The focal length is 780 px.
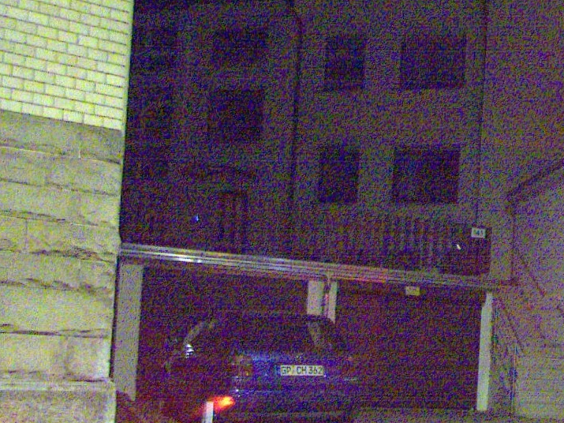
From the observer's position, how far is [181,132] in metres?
21.3

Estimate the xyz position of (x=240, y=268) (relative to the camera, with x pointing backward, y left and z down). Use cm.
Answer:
(-1291, 63, 88)

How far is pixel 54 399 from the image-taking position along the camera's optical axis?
579 centimetres

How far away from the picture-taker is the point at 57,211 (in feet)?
19.7

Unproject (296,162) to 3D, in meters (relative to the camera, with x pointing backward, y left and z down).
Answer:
(-20.00, -0.42, -1.14)

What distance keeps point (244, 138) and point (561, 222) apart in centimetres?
936

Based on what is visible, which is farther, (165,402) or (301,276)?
(301,276)

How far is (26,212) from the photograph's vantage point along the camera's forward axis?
599 centimetres

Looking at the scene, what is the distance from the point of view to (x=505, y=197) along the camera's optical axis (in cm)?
1699

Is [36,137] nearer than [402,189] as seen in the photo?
Yes

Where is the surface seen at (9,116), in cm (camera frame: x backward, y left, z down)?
(-602, 179, -59)

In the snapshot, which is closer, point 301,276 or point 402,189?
point 301,276

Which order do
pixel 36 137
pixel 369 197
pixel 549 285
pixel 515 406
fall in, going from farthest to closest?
1. pixel 369 197
2. pixel 549 285
3. pixel 515 406
4. pixel 36 137

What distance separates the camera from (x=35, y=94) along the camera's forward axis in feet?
20.0

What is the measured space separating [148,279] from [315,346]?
5.00 metres

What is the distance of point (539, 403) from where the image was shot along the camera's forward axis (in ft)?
37.2

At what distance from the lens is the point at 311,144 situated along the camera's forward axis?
1995 centimetres

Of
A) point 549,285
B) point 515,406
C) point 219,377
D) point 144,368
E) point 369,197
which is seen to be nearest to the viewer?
point 219,377

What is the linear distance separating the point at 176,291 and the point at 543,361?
6.10 metres

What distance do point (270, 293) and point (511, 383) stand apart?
13.7ft

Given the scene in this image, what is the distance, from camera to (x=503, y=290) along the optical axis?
15.3 metres

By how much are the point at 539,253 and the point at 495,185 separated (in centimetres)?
324

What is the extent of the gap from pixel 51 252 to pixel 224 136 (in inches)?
586
